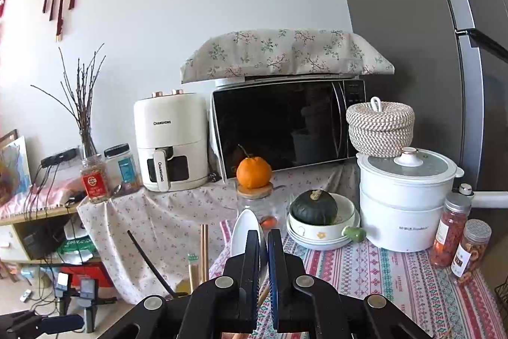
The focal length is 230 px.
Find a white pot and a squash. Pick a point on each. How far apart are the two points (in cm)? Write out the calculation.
White pot: at (416, 180), depth ≈ 34.0 cm
Squash: at (314, 207), depth ≈ 47.1 cm
Difference in the image plane ≈ 17.0 cm
Depth difference = 47.1 - 34.0 = 13.1 cm
Total distance = √(difference in the image plane² + depth difference²) = √(17.0² + 13.1²) = 21.5 cm
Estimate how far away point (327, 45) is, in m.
0.537
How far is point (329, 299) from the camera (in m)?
0.068
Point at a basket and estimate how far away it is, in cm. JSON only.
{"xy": [380, 128], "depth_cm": 41.6}
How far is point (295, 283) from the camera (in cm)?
7.7
